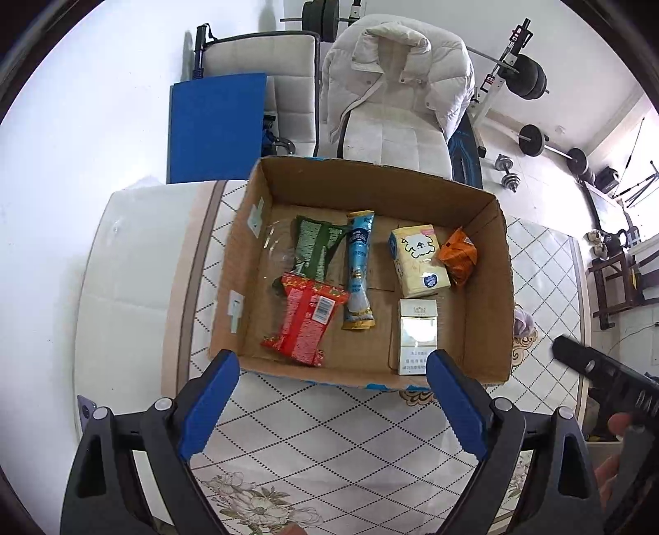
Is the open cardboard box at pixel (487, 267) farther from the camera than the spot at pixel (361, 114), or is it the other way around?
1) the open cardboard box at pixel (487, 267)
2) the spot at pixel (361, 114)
2)

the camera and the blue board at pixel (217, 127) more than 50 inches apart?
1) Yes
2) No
2)

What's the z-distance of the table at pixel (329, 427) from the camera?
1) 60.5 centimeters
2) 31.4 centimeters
2)

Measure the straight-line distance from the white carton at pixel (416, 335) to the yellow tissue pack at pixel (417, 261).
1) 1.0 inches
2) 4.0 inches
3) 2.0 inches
2)

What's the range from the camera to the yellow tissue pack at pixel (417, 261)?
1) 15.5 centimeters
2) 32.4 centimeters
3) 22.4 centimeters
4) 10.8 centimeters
2)

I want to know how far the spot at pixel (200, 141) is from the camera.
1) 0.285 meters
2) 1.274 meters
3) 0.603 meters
3)

